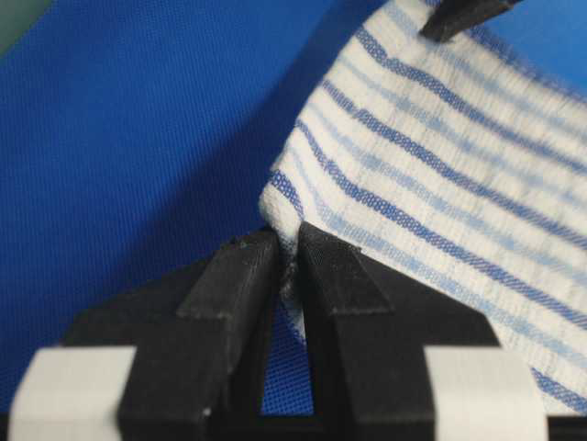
The estimated distance from the surface at (82,244) to the surface at (342,62) is 10.8 cm.
As far as I can tell, the surface at (82,244) is 19.7 cm from the camera.
The surface at (451,175) appears at a camera distance of 20.4 cm.
Along the camera's viewing axis, the surface at (342,62) is 20.0 cm out.
